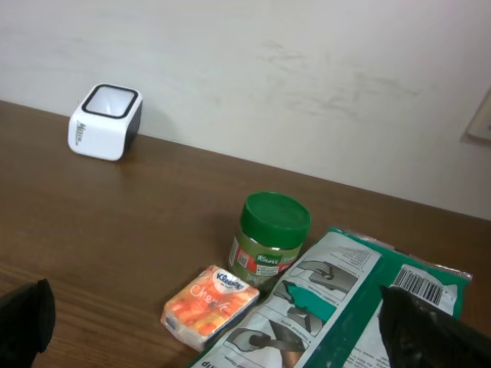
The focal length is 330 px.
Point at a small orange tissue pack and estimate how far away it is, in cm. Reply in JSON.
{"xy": [218, 295], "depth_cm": 29.2}
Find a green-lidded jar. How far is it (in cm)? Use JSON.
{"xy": [275, 219], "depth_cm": 30.8}
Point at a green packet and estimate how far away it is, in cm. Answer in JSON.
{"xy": [311, 326], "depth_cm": 25.2}
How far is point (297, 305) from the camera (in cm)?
26.8
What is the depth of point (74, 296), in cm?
29.5
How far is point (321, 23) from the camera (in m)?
0.513
